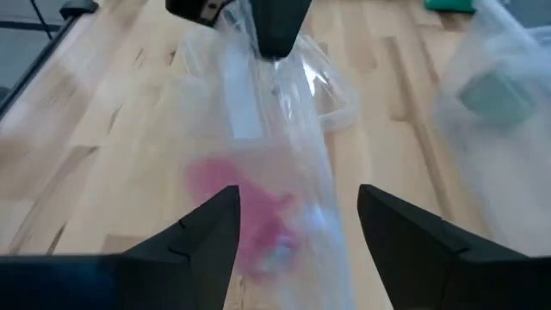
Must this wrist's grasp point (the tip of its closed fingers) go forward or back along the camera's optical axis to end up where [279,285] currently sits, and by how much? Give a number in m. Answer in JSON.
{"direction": "forward", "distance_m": 0.141}

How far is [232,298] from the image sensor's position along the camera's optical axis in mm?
243

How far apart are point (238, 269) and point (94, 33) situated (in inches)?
17.50

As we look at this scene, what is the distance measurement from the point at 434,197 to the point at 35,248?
40.5cm

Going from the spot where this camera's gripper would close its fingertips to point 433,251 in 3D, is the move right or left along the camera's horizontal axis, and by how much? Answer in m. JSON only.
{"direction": "right", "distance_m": 0.026}

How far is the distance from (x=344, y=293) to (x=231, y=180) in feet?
0.518

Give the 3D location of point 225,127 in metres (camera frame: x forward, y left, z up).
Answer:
(0.349, 0.060, 0.033)

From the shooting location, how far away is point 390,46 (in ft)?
1.456

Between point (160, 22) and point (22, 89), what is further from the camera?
point (160, 22)

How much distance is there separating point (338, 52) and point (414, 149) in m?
0.195

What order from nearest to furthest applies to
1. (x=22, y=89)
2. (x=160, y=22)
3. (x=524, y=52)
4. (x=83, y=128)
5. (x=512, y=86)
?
(x=524, y=52) < (x=512, y=86) < (x=83, y=128) < (x=22, y=89) < (x=160, y=22)

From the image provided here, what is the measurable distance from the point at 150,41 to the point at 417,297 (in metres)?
0.487

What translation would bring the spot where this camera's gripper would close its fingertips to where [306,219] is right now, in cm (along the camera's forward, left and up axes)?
(17.2, -2.3, -4.8)

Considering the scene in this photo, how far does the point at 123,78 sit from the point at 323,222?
0.336 meters

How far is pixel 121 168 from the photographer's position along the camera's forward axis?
0.313 m

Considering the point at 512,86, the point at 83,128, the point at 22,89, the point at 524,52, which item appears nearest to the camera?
the point at 524,52

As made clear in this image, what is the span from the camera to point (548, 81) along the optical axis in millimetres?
240

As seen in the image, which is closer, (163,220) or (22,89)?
(163,220)

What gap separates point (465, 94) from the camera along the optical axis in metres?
0.331

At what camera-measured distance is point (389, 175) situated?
12.37 inches

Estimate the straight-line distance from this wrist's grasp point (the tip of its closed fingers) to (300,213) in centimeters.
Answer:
18.2

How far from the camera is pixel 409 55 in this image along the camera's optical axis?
1.413ft

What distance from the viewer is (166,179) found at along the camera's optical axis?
1.007 ft

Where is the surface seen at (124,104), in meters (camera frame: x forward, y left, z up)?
(0.367, 0.198, 0.065)

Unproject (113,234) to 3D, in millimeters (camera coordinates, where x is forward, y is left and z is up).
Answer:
(272, 158, -80)

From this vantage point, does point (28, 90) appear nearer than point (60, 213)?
No

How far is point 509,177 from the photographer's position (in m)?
0.313
